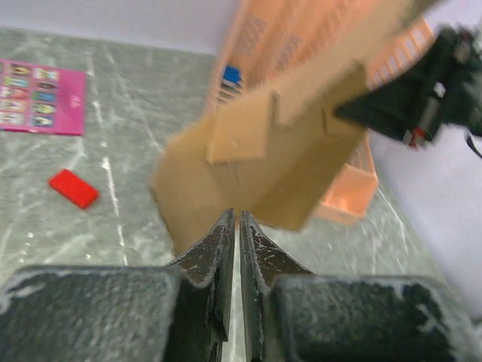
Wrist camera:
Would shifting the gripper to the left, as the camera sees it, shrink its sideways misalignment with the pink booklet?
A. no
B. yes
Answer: B
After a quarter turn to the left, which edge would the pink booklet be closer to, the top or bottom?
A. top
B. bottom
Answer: B
